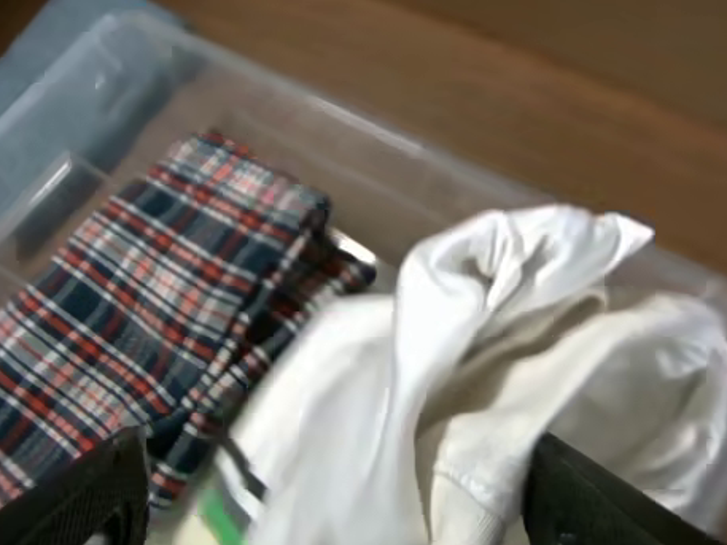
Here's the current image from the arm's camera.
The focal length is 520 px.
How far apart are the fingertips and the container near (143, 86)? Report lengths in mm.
Measured from the fingertips, the container near (143, 86) is 324mm away.

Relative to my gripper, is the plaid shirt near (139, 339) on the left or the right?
For alignment with the plaid shirt near (139, 339), the direction of travel is left.

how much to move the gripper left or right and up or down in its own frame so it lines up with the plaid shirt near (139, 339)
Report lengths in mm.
The sideways and vertical offset from the gripper's axis to the plaid shirt near (139, 339) is 114mm left and 83mm down.

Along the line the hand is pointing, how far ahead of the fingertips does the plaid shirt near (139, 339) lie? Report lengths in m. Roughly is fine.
In the pointing direction, the distance still to close between the jaws and the plaid shirt near (139, 339) is 0.17m.

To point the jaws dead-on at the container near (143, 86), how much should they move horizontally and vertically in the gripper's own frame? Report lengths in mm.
The alignment correction needed for the container near (143, 86) in the gripper's frame is 137mm left and 37mm up.

